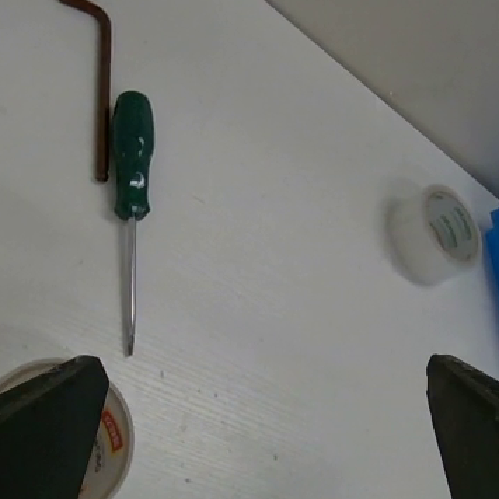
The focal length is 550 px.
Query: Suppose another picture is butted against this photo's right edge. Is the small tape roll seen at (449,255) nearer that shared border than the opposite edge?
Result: yes
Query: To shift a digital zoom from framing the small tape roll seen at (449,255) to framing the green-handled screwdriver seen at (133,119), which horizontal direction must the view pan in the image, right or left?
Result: left
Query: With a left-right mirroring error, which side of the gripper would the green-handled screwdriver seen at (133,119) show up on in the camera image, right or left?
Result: right
